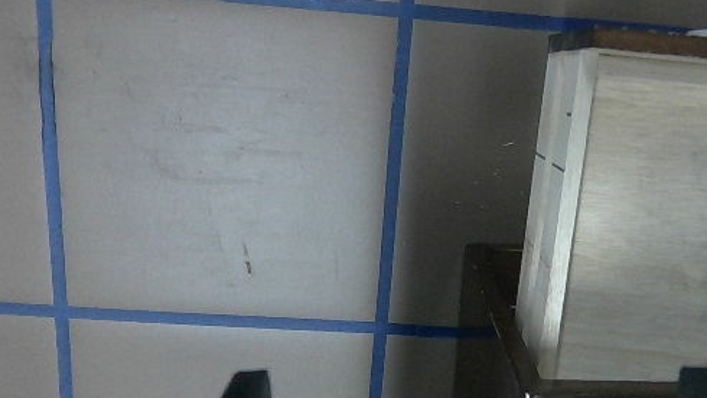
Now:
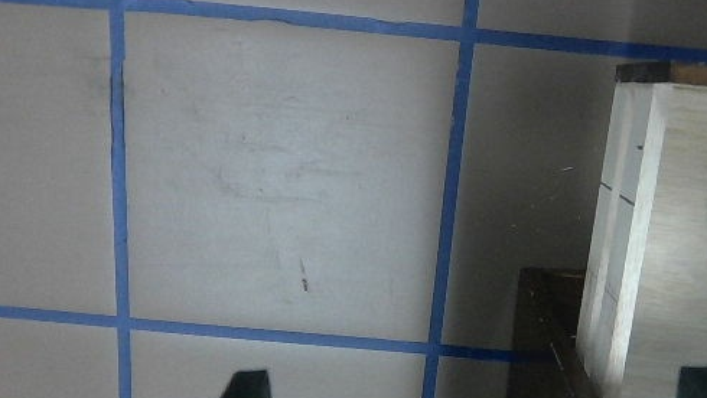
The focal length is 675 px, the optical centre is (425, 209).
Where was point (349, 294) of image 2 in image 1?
[294, 276]
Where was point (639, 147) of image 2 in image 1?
[568, 114]
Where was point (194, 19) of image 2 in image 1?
out of view
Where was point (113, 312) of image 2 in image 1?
[49, 301]
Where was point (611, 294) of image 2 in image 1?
[544, 262]
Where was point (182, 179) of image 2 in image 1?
[118, 162]
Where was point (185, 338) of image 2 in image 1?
[127, 325]
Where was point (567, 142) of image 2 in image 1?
[508, 117]
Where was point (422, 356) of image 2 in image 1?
[369, 336]
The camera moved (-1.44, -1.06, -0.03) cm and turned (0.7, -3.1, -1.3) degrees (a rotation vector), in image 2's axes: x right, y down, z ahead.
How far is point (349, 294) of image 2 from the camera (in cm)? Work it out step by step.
Match in image 1: (294, 276)
Lens distortion: small
Without the rotation = (294, 276) rotated by (-0.7, 3.1, 1.3) degrees = (330, 281)
Disparity in x = 330 - 349 = -19 px
Pixels from centre = 330 - 425 = -95 px
Depth = (focal length * move right - pixels from centre * move ahead) / disparity = (675 * (-1.44) - (-95) * (-0.03)) / (-19) = (-972 - 2.85) / (-19) = -974.85 / (-19) = 51.3 cm
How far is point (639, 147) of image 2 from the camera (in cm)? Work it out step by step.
Match in image 1: (568, 114)
Lens distortion: small
Without the rotation = (568, 114) rotated by (-0.7, 3.1, 1.3) degrees = (608, 125)
Disparity in x = 608 - 639 = -31 px
Pixels from centre = 608 - 425 = 183 px
Depth = (focal length * move right - pixels from centre * move ahead) / disparity = (675 * (-1.44) - 183 * (-0.03)) / (-31) = (-972 - (-5.49)) / (-31) = -966.51 / (-31) = 31.2 cm
